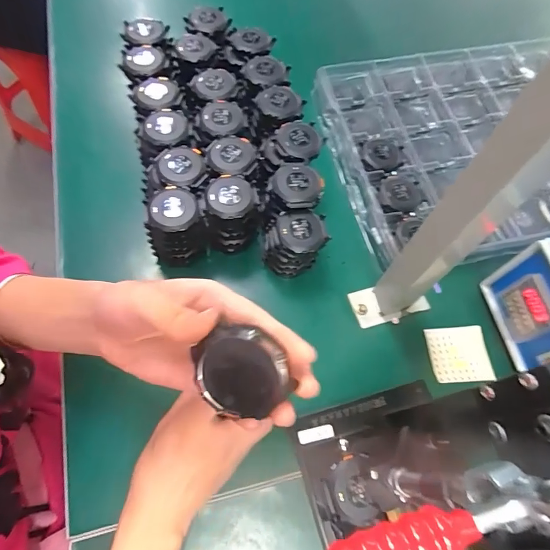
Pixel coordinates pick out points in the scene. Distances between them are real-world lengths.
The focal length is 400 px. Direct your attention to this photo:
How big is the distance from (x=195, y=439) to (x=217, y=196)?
8.39 inches

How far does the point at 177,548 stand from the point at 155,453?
0.07m

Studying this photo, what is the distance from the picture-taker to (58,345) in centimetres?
29.6

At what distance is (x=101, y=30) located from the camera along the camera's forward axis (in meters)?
0.90

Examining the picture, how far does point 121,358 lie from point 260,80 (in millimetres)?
347

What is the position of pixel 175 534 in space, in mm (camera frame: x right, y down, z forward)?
(-75, 195, 298)

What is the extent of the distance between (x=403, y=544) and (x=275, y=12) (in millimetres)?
1180

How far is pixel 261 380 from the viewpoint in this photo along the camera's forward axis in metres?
0.20

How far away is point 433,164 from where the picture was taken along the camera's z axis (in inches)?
19.08

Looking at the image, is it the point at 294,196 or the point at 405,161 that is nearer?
the point at 294,196

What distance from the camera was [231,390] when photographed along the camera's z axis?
0.657ft

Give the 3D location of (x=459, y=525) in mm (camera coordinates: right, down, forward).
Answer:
(73, 100, 160)

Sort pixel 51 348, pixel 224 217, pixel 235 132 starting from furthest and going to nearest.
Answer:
pixel 235 132
pixel 224 217
pixel 51 348

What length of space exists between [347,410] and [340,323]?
95mm

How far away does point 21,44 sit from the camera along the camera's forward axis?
0.91 meters

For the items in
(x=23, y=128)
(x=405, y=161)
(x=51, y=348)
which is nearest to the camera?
(x=51, y=348)

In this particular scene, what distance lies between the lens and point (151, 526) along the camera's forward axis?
29.6 centimetres

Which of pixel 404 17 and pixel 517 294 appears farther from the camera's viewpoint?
pixel 404 17

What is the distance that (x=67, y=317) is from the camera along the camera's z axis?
0.28m

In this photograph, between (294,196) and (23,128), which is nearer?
(294,196)

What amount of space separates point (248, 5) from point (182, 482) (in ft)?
3.77

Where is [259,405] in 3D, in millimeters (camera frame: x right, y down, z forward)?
(-8, 66, 201)

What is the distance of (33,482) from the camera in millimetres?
385
